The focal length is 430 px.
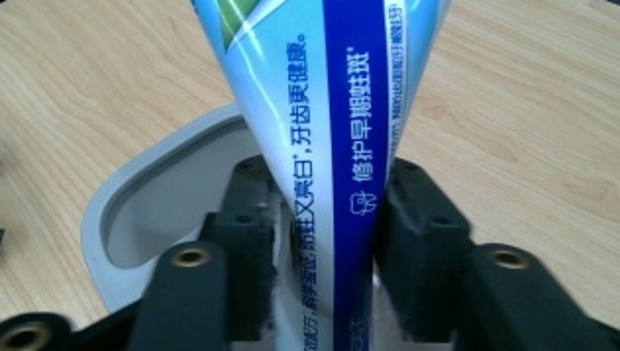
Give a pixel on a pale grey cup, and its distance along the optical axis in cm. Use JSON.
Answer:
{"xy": [110, 206], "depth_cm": 12.6}

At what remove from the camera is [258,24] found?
6.6cm

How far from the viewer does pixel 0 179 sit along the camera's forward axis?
27.1 cm

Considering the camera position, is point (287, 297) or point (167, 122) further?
point (167, 122)

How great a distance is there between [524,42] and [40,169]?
0.35 meters

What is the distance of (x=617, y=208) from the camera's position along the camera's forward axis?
0.786 ft

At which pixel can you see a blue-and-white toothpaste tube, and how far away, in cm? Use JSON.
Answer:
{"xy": [316, 59], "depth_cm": 6.7}

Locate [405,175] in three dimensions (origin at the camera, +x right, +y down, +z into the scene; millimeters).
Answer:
(19, 0, 89)

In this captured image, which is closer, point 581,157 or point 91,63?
point 581,157

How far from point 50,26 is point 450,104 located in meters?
0.34

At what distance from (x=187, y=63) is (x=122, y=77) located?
5.0cm

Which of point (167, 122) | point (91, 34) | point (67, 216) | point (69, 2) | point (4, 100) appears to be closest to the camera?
point (67, 216)

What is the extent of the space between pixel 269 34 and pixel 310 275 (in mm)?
43

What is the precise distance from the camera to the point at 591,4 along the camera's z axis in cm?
33.4

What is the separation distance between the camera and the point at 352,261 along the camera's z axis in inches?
3.09

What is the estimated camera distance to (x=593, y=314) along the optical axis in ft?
0.69

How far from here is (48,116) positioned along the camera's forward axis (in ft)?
0.98

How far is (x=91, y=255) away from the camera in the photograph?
11.5 centimetres

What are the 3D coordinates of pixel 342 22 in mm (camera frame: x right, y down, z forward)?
(5, -23, 65)
